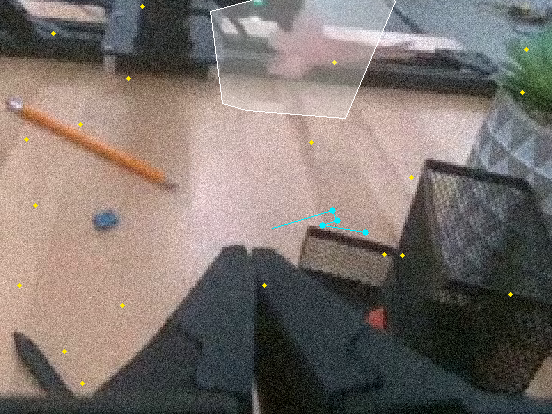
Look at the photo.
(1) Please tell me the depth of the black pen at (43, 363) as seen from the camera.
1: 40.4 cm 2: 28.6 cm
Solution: 2
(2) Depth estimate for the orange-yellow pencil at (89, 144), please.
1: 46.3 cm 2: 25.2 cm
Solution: 1
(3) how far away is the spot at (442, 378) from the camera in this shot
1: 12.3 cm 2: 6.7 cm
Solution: 2
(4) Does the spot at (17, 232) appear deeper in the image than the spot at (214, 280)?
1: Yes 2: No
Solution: 1
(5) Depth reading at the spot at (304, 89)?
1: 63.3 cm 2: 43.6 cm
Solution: 1
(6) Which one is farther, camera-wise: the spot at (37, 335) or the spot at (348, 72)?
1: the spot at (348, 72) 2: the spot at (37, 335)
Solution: 1
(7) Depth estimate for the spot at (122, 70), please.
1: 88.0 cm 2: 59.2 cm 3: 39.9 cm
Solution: 2
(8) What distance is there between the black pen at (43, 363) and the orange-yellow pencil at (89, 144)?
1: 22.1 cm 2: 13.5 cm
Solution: 1
